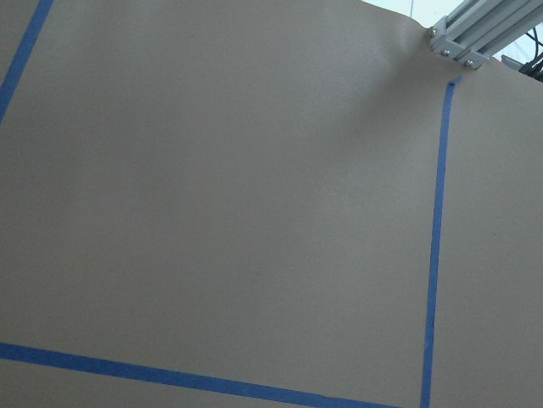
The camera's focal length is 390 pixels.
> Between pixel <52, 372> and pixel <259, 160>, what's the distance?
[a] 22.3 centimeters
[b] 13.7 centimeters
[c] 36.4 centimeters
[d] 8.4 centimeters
a
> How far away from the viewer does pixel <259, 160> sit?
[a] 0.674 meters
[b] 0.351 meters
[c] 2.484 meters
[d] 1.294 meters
b
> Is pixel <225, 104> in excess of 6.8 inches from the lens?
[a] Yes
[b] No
a
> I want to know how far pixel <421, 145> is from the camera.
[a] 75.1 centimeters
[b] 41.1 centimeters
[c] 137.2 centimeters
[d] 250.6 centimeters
b
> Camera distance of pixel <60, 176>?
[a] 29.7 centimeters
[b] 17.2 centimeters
a
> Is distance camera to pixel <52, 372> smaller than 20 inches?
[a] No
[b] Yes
b
